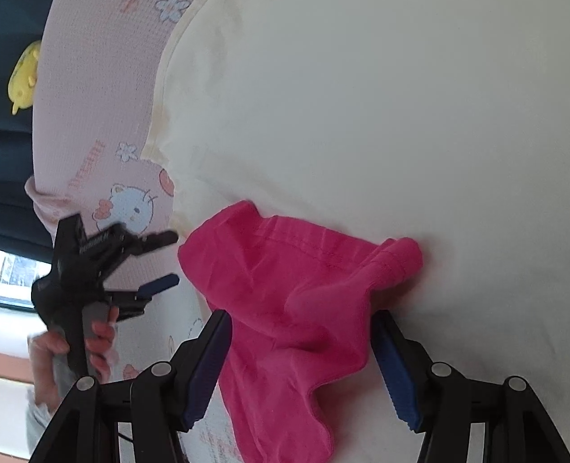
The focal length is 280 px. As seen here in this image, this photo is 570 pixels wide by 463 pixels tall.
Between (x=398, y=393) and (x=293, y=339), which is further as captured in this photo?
(x=293, y=339)

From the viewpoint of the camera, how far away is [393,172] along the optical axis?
11.6 cm

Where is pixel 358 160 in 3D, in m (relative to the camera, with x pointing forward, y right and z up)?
(0.134, 0.037, 0.036)

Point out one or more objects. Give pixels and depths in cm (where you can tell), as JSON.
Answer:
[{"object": "yellow toy", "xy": [24, 76]}, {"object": "cream garment", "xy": [437, 109], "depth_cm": 9.8}, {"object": "pink garment", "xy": [297, 289]}]

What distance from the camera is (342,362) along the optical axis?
113 mm

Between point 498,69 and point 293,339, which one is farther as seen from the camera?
point 293,339

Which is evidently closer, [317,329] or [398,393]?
[398,393]

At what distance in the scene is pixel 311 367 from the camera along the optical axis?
11.7 cm

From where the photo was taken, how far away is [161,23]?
0.291 metres

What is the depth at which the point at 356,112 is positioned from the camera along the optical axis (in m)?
0.137

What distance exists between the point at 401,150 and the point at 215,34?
0.310 metres

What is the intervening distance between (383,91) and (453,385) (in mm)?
133

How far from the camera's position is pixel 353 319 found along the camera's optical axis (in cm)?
10.2

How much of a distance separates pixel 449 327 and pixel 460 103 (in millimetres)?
92

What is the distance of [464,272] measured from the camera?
0.085 meters

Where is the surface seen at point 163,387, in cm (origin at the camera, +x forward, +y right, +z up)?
(6.2, -3.4, -4.3)

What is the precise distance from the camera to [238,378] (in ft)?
0.631

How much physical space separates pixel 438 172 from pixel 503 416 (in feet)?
0.302
